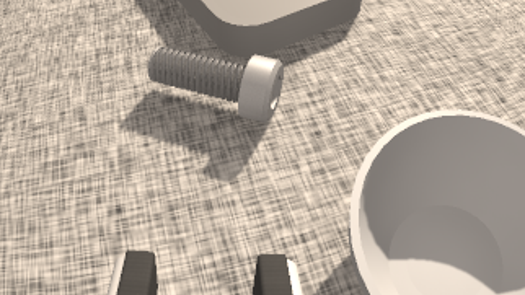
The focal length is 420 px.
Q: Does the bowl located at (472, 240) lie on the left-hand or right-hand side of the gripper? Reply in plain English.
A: Right!
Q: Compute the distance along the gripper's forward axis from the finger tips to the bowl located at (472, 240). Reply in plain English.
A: 20 mm from the fingertips.
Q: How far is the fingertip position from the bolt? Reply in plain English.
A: roughly 99 mm
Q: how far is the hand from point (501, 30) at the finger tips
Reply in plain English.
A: approx 259 mm
